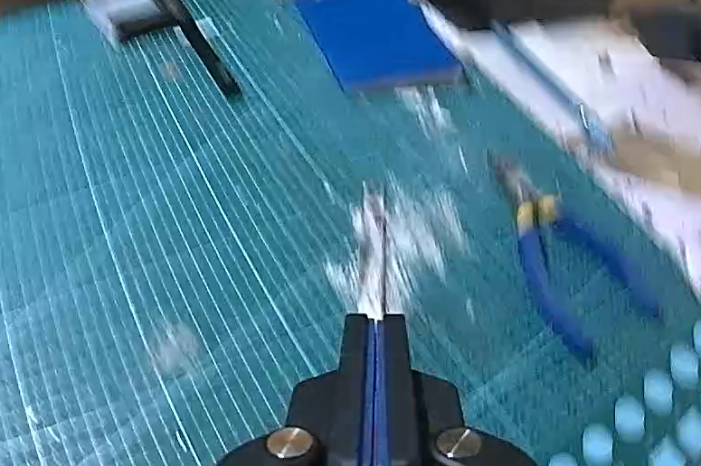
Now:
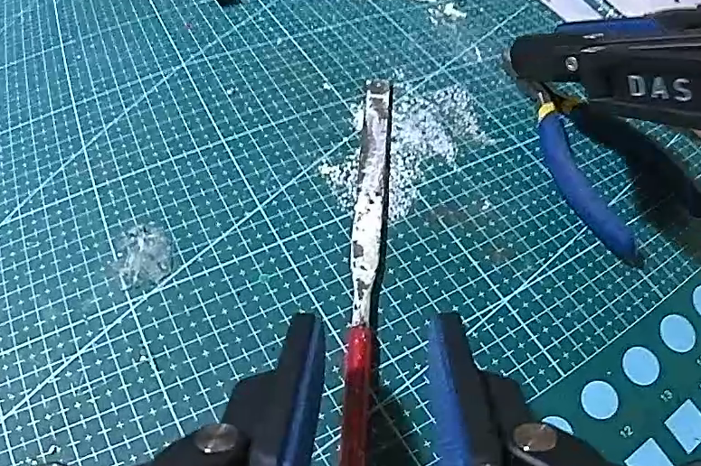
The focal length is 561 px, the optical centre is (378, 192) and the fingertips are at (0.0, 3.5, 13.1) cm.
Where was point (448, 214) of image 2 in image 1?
[436, 312]
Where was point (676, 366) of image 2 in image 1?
[627, 441]
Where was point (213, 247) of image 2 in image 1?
[234, 340]
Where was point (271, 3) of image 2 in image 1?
[270, 94]
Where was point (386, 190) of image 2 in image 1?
[384, 291]
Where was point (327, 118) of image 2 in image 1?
[327, 218]
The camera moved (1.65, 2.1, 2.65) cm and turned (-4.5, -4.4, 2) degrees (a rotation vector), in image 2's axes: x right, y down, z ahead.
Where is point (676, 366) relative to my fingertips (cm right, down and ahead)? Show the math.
Same point in image 1: (627, 441)
Lens distortion: too large to triangulate
Depth ≈ 15.1 cm
Right of the camera ≈ 9.3 cm
Down from the camera ≈ 5.4 cm
Offset = (right, down, depth) − fingertips = (9.3, 5.4, 15.1) − (0.0, 3.5, 13.1) = (9.3, 1.9, 2.0) cm
Is that point where the fingertips would close? no
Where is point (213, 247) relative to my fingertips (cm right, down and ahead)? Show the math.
Same point in image 1: (234, 340)
Lens distortion: small
Without the rotation = (234, 340) rotated by (4.5, 4.4, -2) degrees = (286, 296)
Shift in x = 286 − 213 = 73 px
Pixels from centre = 286 − 378 = -92 px
Depth = (focal length × move right − pixels from centre × move ahead) / shift = (561 × 1.65 − (-92) × 2.65) / 73 = (925.65 − (-243.8)) / 73 = 1169.45 / 73 = 16.0 cm
Right of the camera ≈ -4.9 cm
Down from the camera ≈ 1.7 cm
Offset = (right, down, depth) − fingertips = (-4.9, 1.7, 16.0) − (0.0, 3.5, 13.1) = (-4.9, -1.8, 2.9) cm
Is that point where the fingertips would close? no
